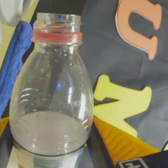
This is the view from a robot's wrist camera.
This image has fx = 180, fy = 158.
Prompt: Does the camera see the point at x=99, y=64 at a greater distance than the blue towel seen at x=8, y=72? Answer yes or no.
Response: yes

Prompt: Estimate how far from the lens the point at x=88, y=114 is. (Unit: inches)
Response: Estimated at 4.6 inches.

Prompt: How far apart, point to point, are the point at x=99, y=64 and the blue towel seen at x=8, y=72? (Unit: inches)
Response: ~16.6 inches

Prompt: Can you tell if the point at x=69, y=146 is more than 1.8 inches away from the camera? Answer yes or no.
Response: yes

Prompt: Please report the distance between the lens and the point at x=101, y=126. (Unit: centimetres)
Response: Roughly 12.9 centimetres.

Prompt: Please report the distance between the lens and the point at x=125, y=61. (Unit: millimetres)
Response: 790 millimetres.

